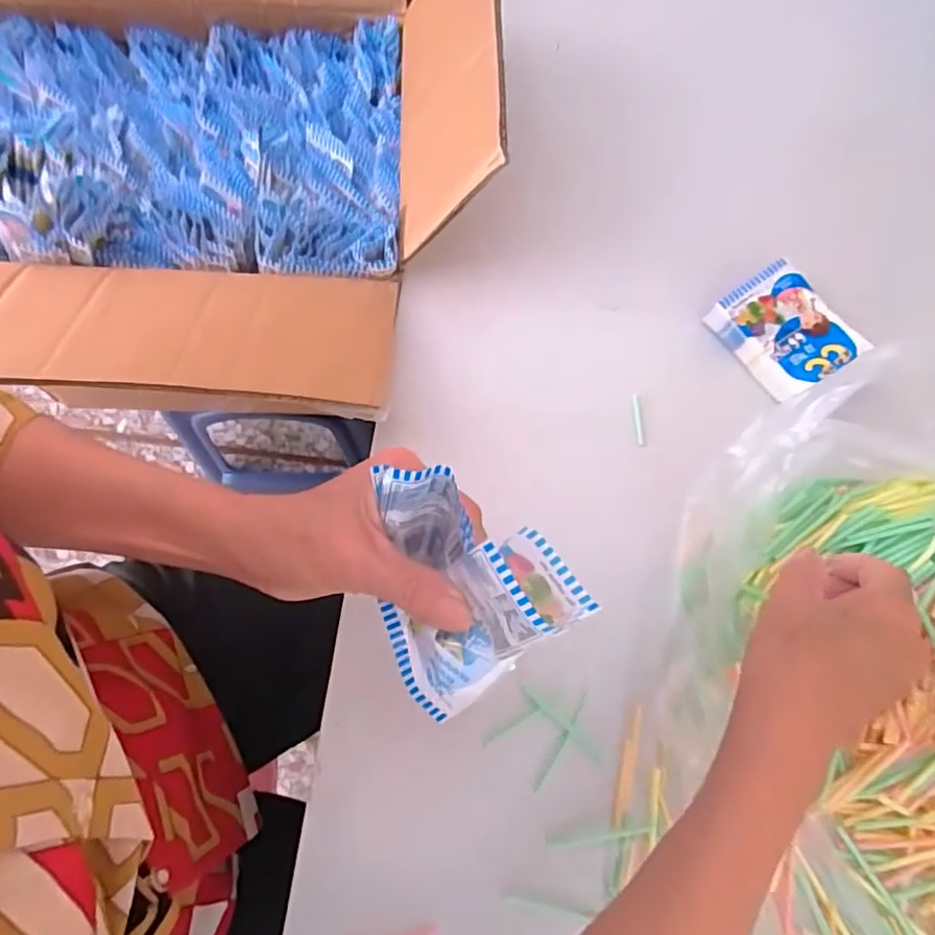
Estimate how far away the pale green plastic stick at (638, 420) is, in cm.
44.3
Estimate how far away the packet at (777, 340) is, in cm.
44.8
